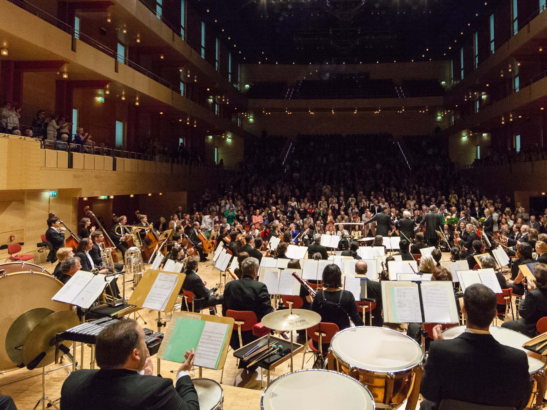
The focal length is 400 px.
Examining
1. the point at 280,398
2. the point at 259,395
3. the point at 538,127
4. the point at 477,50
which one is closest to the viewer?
the point at 280,398

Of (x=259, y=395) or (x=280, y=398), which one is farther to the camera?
(x=259, y=395)

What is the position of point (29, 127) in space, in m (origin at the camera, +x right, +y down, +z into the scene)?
(-6.19, -2.05, 10.99)

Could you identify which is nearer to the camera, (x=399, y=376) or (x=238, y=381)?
(x=399, y=376)

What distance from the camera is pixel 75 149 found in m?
11.8

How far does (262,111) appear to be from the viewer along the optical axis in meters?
29.7

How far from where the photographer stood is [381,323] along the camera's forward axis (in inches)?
225

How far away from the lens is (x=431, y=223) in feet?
36.0

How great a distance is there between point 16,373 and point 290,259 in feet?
13.0

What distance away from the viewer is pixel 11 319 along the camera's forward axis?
410cm

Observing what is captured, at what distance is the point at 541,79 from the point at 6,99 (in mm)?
17476

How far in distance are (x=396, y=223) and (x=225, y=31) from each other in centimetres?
1804

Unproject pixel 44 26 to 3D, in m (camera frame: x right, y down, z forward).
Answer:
(-5.65, -4.51, 10.38)

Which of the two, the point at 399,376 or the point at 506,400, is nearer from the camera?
the point at 506,400

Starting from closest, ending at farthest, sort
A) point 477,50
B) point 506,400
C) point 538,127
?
point 506,400 < point 538,127 < point 477,50

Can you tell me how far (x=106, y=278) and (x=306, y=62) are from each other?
27.2 m

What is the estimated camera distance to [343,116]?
29776 mm

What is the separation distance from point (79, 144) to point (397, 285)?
11.1 metres

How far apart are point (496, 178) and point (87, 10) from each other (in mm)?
18611

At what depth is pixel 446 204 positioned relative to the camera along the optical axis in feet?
52.1

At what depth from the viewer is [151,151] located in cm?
1724

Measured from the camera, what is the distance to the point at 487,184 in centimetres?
1978

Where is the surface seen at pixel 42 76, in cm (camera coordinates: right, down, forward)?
(-690, -396, 1272)
